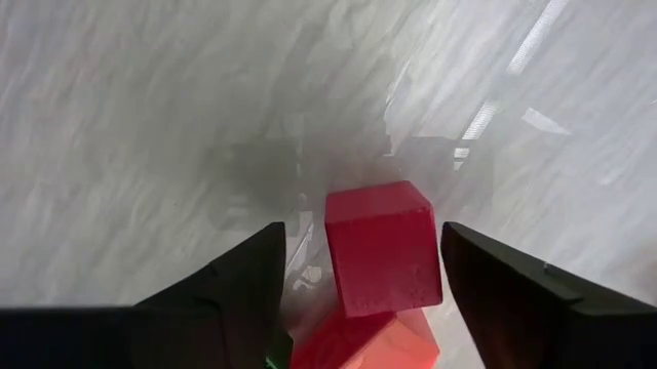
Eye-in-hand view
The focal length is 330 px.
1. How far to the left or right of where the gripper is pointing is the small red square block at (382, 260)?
right 0.4 centimetres
